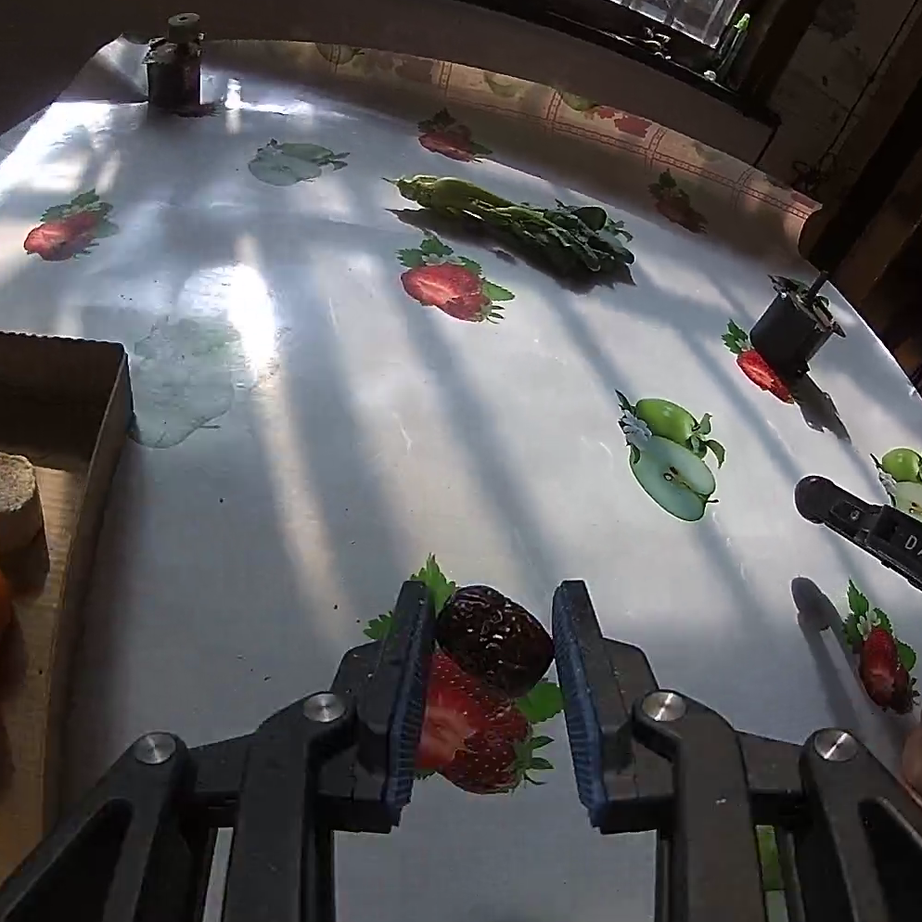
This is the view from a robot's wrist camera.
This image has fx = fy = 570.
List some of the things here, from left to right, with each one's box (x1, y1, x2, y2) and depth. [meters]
1. small black container: [145, 13, 203, 112], 0.385 m
2. green leafy vegetable: [395, 175, 634, 277], 0.398 m
3. small black container: [749, 276, 844, 383], 0.408 m

